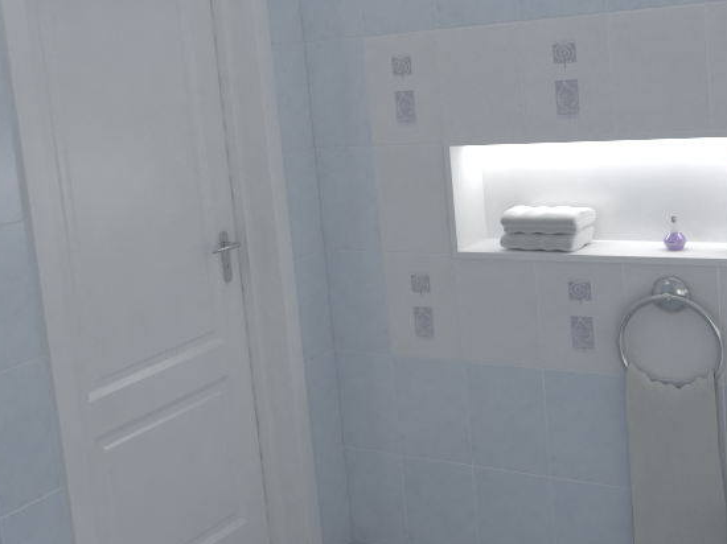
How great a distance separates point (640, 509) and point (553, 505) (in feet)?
1.02

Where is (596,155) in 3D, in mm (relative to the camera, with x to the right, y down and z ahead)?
(670, -340, 3446)

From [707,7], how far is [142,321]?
1698 millimetres

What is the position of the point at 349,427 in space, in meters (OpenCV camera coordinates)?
(-0.05, 0.51, 3.89)

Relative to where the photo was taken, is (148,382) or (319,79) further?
(319,79)

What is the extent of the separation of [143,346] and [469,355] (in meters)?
1.00

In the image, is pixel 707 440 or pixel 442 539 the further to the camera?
pixel 442 539

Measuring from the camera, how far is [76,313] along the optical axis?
3005mm

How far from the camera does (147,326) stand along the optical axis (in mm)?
3250

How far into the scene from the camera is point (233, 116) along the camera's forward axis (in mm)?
3474

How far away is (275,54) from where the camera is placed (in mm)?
3525

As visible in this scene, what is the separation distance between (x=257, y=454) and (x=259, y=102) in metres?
1.11

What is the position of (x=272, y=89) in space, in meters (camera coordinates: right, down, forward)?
(-0.27, -0.55, 3.49)

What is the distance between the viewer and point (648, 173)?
3.38 metres

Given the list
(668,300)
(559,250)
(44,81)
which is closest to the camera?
(44,81)

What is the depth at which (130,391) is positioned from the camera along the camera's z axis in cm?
319

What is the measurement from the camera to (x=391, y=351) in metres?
3.74

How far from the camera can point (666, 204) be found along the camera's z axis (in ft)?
11.1

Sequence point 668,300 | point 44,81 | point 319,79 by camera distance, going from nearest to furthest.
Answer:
point 44,81 < point 668,300 < point 319,79

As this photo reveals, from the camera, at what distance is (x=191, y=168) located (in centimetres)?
339

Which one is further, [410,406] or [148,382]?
[410,406]

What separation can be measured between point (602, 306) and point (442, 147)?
649 millimetres

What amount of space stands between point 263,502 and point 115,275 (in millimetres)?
1007
